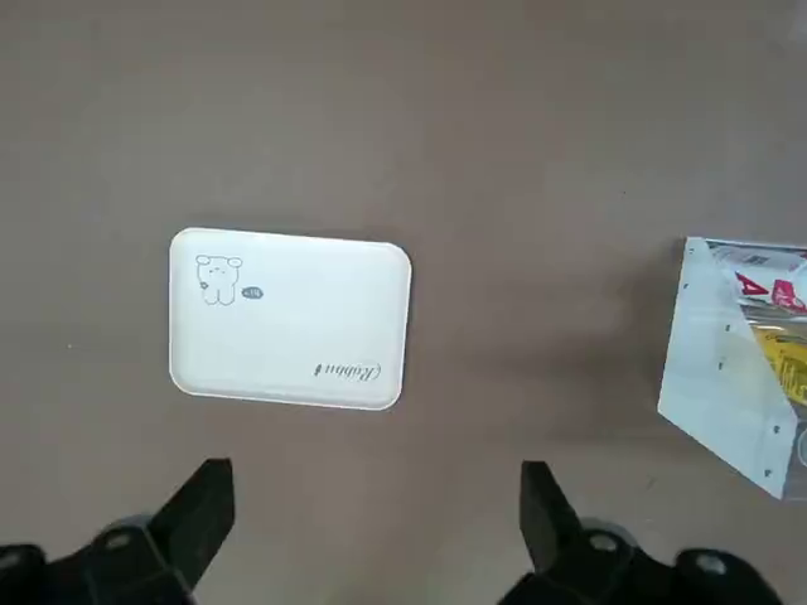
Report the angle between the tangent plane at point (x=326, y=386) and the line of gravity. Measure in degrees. 90
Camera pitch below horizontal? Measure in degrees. 81
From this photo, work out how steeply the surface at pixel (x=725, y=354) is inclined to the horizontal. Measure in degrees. 89
